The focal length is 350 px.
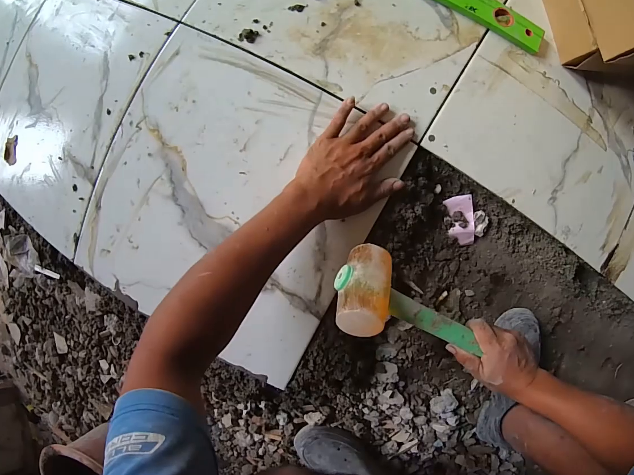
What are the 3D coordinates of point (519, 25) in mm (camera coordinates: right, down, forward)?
(280, -326, 383)

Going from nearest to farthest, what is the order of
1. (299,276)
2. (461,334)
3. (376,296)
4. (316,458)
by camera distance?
(376,296)
(461,334)
(299,276)
(316,458)

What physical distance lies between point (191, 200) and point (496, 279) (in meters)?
0.473

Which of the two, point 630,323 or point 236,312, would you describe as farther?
point 630,323

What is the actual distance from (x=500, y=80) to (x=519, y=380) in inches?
16.36

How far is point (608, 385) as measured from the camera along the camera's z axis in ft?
1.734

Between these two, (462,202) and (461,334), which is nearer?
(461,334)

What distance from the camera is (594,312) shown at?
501 millimetres

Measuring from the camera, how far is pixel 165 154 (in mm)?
446

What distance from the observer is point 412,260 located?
484mm

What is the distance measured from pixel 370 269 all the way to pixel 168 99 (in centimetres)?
36.2

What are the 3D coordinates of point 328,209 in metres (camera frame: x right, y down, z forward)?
(0.012, -0.031, 0.398)

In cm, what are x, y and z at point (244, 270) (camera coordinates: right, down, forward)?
(-7.3, 3.2, 34.1)

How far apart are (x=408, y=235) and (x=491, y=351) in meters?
0.192

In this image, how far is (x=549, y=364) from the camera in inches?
20.62

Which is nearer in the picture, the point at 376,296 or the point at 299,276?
the point at 376,296

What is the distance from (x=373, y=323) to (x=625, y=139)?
21.38 inches

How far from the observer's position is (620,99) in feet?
1.330

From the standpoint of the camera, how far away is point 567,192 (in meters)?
0.430

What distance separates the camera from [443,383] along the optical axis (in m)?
0.533

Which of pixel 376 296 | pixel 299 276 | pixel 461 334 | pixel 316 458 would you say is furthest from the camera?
pixel 316 458

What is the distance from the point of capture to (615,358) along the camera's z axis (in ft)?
1.723

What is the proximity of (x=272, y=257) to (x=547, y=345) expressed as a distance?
20.47 inches
